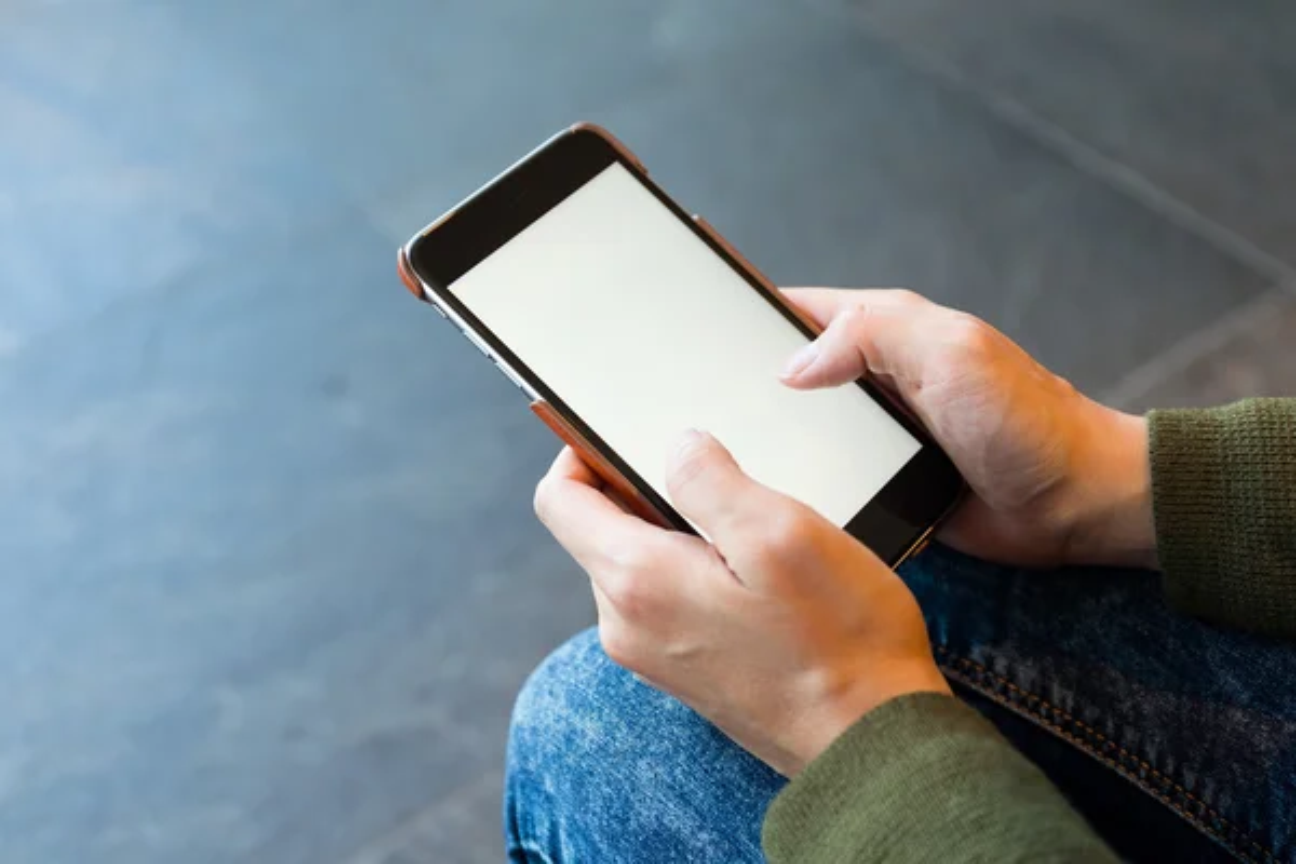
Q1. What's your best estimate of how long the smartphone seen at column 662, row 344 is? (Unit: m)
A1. About 0.150 m

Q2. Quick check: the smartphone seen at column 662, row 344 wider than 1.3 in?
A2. Yes

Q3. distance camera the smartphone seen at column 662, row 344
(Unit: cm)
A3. About 50.4 cm

